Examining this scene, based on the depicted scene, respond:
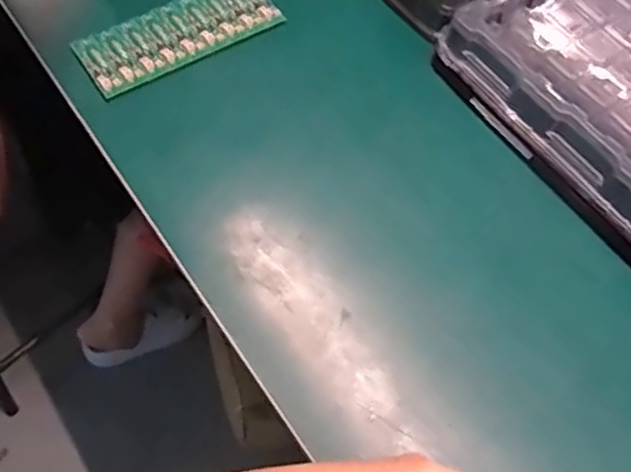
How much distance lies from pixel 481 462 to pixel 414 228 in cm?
18.8

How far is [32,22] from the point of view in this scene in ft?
2.210

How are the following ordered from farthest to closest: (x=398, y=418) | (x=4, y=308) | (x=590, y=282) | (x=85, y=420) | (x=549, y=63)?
1. (x=85, y=420)
2. (x=4, y=308)
3. (x=549, y=63)
4. (x=590, y=282)
5. (x=398, y=418)

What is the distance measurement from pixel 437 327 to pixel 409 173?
144mm

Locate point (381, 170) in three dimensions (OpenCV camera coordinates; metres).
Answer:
(0.057, -0.057, 0.551)

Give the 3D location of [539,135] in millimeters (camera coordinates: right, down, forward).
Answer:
(188, -85, 534)

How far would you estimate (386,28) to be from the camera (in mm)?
626

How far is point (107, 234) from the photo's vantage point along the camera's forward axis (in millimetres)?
988

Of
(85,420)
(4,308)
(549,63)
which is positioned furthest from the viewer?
(85,420)

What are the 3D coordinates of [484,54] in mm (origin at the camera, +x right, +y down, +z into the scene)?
(149, -160, 559)

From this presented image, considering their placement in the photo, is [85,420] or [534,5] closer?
[534,5]

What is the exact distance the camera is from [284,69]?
0.595 metres

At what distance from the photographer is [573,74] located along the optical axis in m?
0.576

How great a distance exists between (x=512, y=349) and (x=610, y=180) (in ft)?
0.506

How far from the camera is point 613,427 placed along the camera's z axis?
1.476 ft

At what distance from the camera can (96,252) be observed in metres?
1.014

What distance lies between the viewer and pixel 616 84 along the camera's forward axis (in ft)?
1.866

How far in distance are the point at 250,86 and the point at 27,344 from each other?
2.305 feet

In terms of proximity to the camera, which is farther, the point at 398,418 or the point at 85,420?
the point at 85,420

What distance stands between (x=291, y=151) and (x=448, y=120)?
0.146 metres

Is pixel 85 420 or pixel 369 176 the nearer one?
pixel 369 176

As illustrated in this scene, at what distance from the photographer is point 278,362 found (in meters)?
0.459

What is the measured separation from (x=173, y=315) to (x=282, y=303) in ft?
2.414
